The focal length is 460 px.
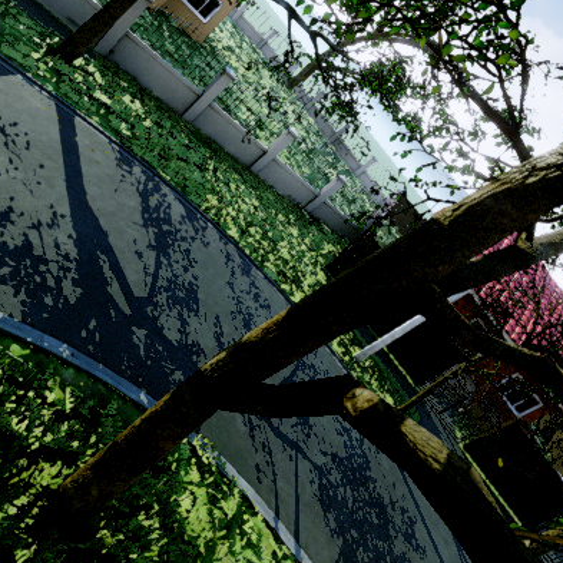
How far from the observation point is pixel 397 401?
56.0 ft

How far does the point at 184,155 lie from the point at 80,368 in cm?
929

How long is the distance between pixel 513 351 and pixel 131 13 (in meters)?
15.2

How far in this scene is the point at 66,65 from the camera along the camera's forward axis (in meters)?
12.0

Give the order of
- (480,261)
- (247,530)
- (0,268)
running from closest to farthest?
(480,261), (0,268), (247,530)

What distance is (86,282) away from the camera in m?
8.64

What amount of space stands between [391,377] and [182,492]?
39.0ft

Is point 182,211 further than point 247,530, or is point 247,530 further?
point 182,211

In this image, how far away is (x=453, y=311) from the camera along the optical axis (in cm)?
326

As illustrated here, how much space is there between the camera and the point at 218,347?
10.7m

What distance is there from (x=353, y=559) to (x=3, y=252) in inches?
358

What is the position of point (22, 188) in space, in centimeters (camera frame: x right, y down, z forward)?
(-494, -181, 865)

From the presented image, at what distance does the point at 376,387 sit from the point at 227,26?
30.9m

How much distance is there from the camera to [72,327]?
7868mm

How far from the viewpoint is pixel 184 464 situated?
7964 mm

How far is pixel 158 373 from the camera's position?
882 centimetres

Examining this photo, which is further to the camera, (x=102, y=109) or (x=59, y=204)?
(x=102, y=109)

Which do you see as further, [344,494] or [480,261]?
[344,494]

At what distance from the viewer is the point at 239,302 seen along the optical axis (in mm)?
12550

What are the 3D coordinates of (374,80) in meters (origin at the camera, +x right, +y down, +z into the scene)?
(3.18, -6.88, 14.95)

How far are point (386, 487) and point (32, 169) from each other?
38.5 feet

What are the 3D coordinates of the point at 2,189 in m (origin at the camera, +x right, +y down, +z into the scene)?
(-5.08, -1.70, 8.26)

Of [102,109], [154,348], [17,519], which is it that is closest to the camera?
[17,519]
